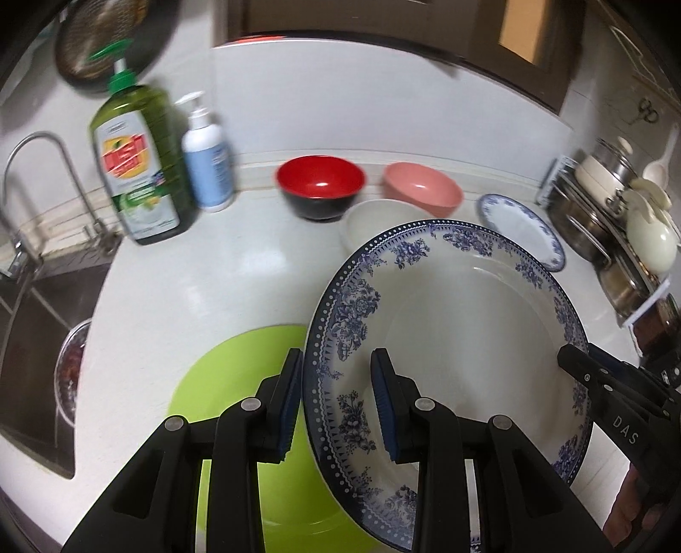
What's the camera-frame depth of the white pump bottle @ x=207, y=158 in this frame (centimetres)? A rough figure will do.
28 centimetres, roughly.
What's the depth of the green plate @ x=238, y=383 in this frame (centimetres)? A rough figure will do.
20 centimetres, roughly.
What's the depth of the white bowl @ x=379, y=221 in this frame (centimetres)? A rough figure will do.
32 centimetres, roughly.
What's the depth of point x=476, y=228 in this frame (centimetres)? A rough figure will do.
18 centimetres, roughly.
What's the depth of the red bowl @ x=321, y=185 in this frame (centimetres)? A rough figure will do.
36 centimetres, roughly.
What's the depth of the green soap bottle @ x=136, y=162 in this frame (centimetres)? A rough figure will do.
21 centimetres, roughly.
